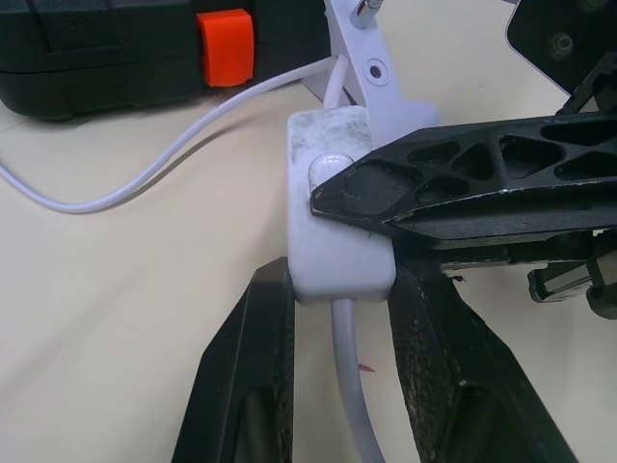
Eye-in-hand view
Depth estimate for the switch at (332,255), please. (in centimeters) Tell me briefly.

Maybe 8.2 cm.

What is the depth value of pixel (560,237)? (in centimeters) Tell me briefly.

It's 9.4 cm away.

How far away does pixel (106,23) sit from the point where this was shot? (in centimeters) Tell me briefly.

Pixel (106,23) sits about 18.6 cm away.

i need the depth for pixel (436,242)
(in centimeters) Tell me briefly.

Close to 8.1 cm.

